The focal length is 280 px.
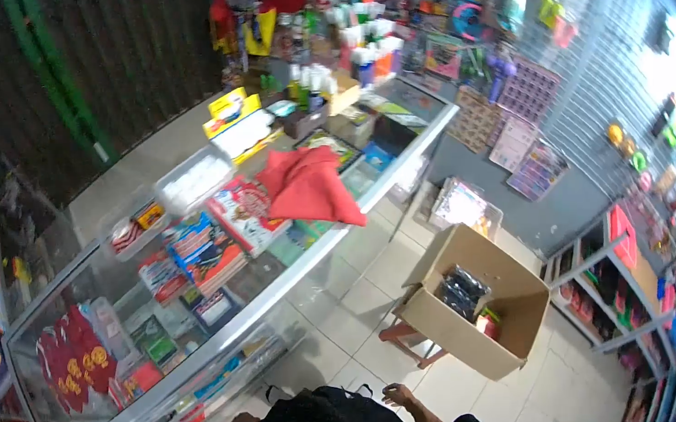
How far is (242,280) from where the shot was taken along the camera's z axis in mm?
872

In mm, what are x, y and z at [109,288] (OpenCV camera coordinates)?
(-1376, 488, 1254)

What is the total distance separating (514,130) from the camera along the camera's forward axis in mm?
1292

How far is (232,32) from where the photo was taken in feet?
5.769

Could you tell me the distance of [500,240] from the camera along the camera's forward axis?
166.3 cm

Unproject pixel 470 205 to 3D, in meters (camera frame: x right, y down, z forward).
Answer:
(0.896, -0.037, 1.744)

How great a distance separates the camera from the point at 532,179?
1.432 m

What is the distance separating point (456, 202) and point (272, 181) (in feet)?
4.885

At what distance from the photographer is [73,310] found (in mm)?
460

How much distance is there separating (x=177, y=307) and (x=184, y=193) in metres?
0.425

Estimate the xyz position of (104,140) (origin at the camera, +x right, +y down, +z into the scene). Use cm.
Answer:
(-194.3, -61.7, 172.4)

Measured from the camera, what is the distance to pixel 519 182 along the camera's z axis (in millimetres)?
1479

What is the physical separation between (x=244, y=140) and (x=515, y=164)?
1.523 m

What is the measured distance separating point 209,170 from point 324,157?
0.817 feet

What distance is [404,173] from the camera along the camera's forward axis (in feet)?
6.530

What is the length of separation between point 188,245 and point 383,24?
33.10 inches

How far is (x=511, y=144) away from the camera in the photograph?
135.8cm

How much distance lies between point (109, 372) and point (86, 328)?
0.132 m
